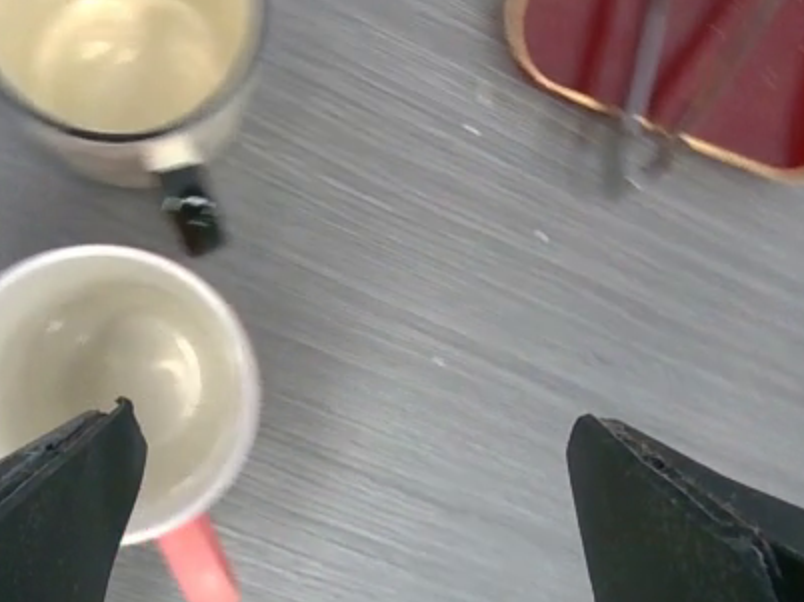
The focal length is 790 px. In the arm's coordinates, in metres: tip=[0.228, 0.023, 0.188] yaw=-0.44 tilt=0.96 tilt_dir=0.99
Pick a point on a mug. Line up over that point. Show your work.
Mug: at (83, 327)
Going straight down, the gripper lands at: (270, 414)
Offset right in the image ≈ -0.073 m
Offset up in the image ≈ 0.034 m
Image right, in the arm's axes = (cos(yaw), sin(yaw)) = (cos(-0.44), sin(-0.44)) = (0.905, -0.426)
Image up, in the arm's axes = (-sin(yaw), cos(yaw)) = (0.426, 0.905)
Move = offset right · image right + offset up · image up = -0.073 · (0.905, -0.426) + 0.034 · (0.426, 0.905) = (-0.052, 0.062) m
Goal = tip + move = (0.228, 0.023) + (-0.052, 0.062) = (0.176, 0.085) m
Length of the move = √((-0.052)² + 0.062²) = 0.081 m
Lined up to begin with (within 0.02 m)? 0.081 ≥ 0.02, so no
